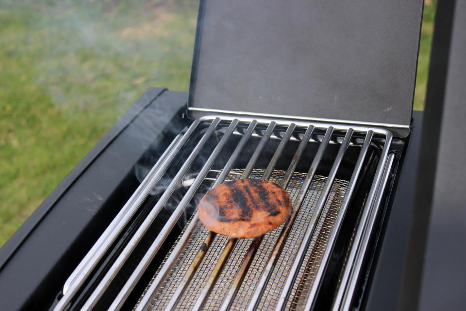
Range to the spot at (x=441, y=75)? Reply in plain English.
In camera coordinates, the spot at (x=441, y=75) has a depth of 0.433 m.
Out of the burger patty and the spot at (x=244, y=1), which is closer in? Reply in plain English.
In the comparison between the burger patty and the spot at (x=244, y=1), the closer to the camera is the burger patty.
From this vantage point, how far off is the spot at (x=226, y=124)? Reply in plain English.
The spot at (x=226, y=124) appears at a camera distance of 0.867 m.
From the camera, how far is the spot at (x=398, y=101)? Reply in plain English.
The image puts the spot at (x=398, y=101) at a depth of 0.802 m.
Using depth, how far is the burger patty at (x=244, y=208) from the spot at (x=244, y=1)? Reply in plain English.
The segment joining the burger patty at (x=244, y=208) and the spot at (x=244, y=1) has a length of 0.334 m.
